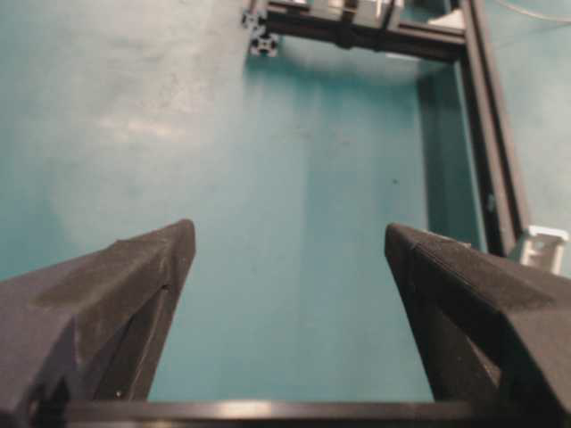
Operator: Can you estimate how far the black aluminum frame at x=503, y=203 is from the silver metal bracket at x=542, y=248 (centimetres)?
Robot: 4 centimetres
